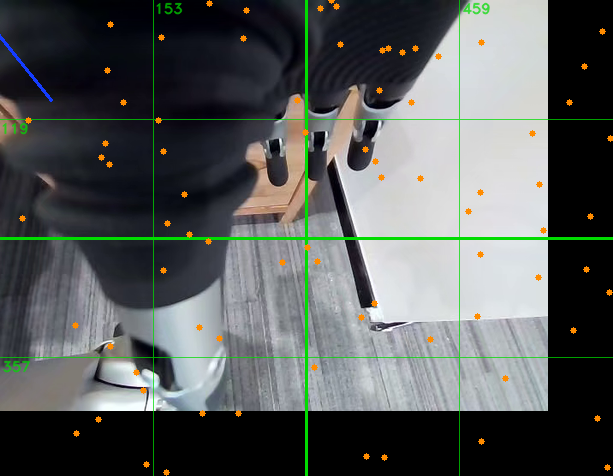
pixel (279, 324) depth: 58.6 cm
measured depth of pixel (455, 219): 38.5 cm
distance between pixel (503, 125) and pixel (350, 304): 44.6 cm
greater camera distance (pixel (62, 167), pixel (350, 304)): pixel (350, 304)
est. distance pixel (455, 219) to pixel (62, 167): 45.6 cm
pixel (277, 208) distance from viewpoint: 59.6 cm
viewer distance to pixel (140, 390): 22.8 cm
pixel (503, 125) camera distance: 31.1 cm
